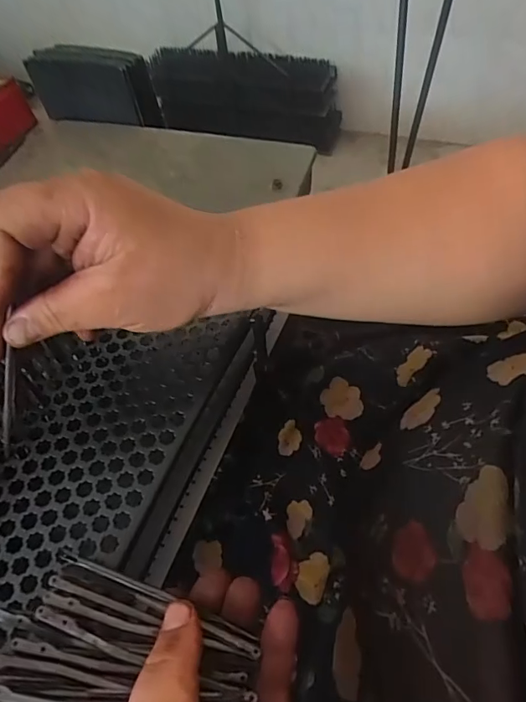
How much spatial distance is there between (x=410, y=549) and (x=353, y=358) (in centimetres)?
18.4

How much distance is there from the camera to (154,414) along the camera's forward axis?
0.268 metres

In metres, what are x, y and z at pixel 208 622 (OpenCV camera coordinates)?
(-0.024, 0.121, 0.210)

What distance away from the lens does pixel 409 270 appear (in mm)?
262

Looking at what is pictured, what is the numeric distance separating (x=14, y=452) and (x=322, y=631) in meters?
0.212

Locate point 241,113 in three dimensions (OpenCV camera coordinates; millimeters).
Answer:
(-62, -685, 1364)

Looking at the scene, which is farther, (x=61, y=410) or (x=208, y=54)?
(x=208, y=54)

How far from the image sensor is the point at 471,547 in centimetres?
21.7

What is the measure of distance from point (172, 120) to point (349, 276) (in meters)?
1.377

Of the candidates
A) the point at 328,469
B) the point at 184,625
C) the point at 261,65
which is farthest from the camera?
the point at 261,65

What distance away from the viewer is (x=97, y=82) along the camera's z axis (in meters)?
0.572

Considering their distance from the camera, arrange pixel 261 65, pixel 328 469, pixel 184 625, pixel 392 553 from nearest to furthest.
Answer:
1. pixel 184 625
2. pixel 392 553
3. pixel 328 469
4. pixel 261 65

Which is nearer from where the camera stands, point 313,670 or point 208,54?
point 313,670

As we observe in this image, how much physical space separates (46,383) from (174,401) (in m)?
0.081

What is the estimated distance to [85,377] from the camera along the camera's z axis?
28.4 cm

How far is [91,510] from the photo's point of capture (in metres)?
0.239

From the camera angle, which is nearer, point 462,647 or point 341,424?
point 462,647

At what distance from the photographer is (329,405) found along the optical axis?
1.251 ft

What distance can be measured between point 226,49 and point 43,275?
120.3 centimetres

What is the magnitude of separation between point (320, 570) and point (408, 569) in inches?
4.07

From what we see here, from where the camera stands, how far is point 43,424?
0.269 m

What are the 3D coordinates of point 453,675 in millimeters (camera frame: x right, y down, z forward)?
(82, 140, 204)

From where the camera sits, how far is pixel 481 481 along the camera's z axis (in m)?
0.232
